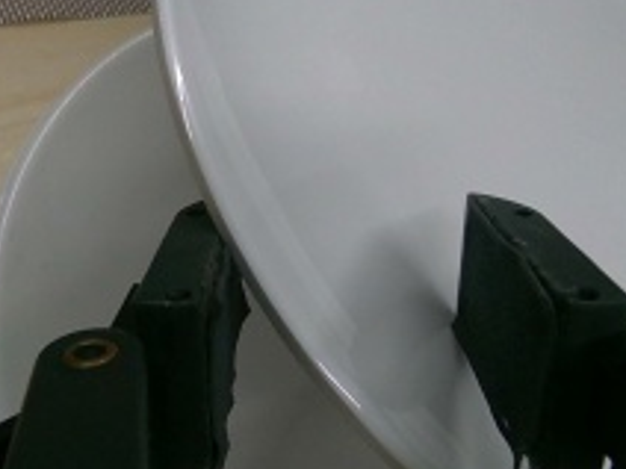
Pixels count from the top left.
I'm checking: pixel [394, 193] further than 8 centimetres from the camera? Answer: yes
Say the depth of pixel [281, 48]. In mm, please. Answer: 110
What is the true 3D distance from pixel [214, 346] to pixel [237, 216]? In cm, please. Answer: 2.2
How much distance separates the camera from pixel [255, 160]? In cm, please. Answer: 9.8
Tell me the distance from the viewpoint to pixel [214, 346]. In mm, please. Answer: 76
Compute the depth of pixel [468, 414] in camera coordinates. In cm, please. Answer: 9.5
